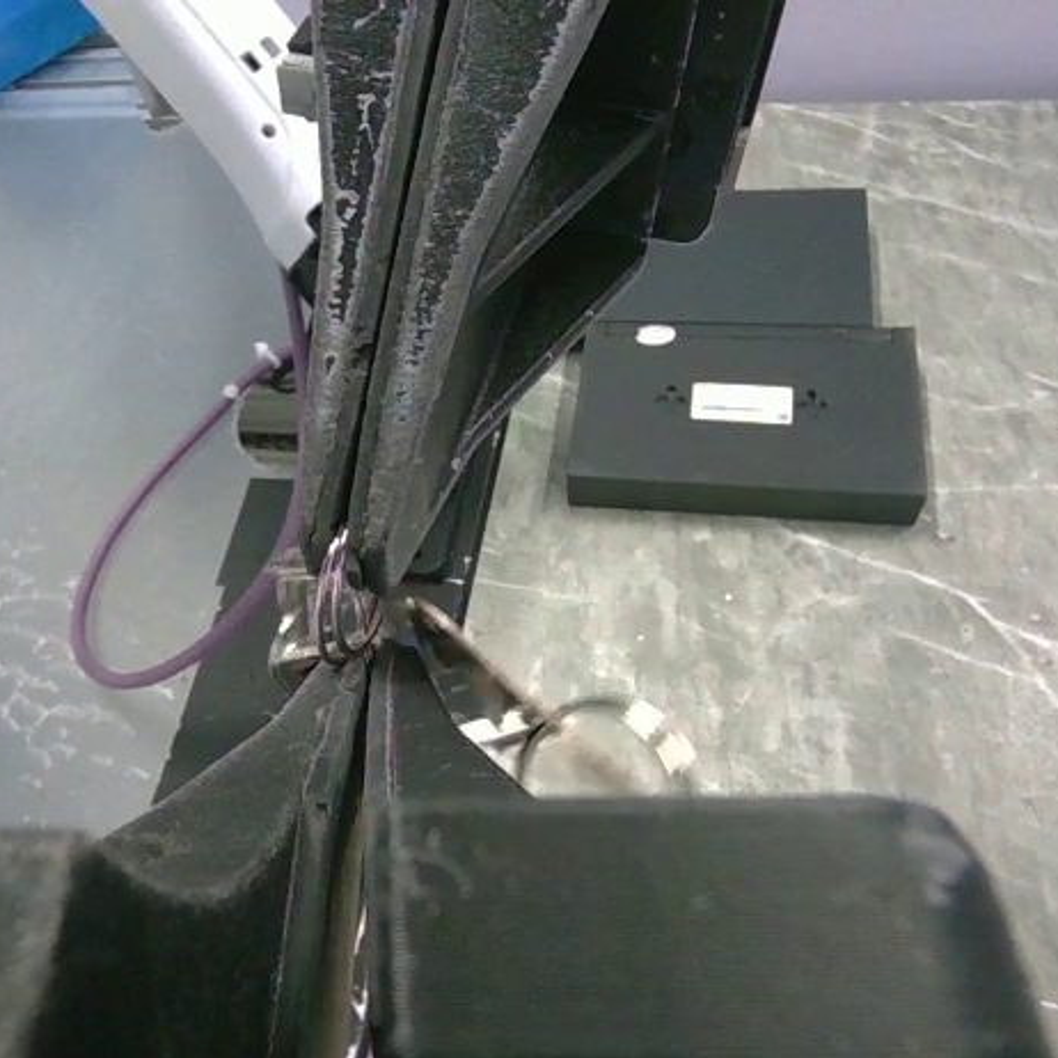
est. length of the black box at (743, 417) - 15.8 centimetres
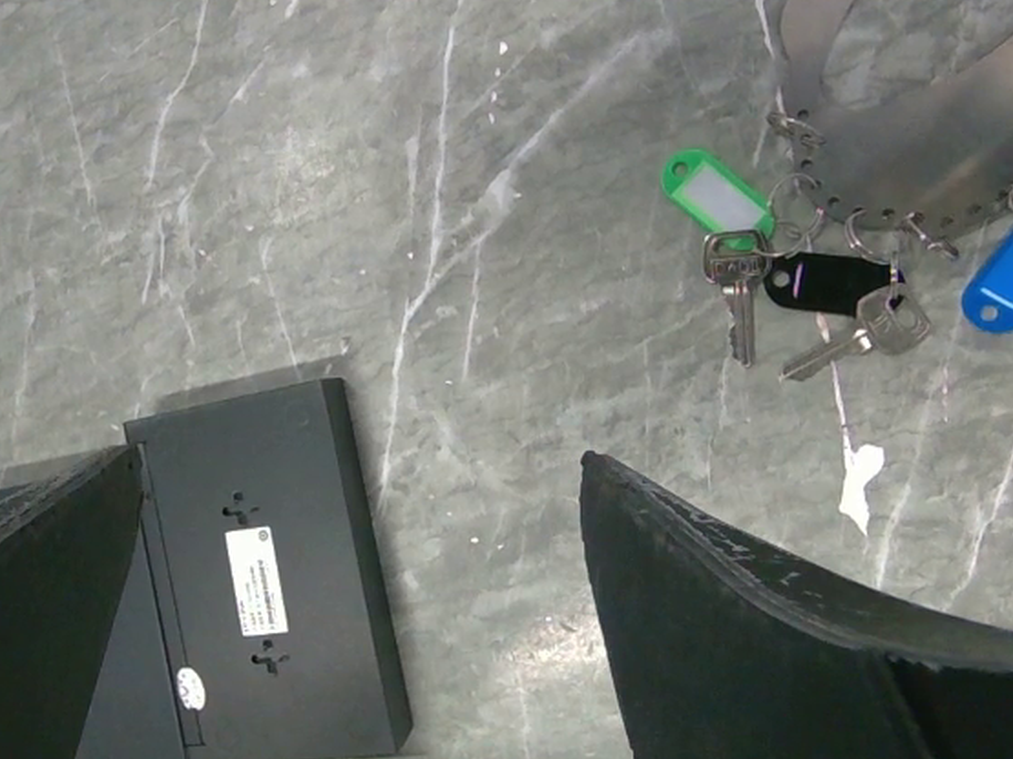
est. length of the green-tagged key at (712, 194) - 4.3 centimetres
